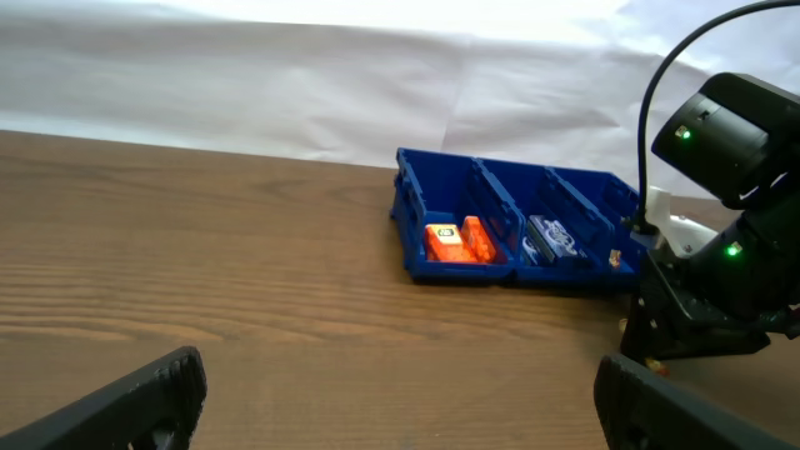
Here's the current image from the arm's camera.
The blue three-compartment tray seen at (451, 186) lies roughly 433 mm from the fingertips.
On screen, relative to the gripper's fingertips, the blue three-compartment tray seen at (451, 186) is higher.
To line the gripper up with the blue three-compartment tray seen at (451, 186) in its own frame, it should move 49 mm right and 112 mm down.
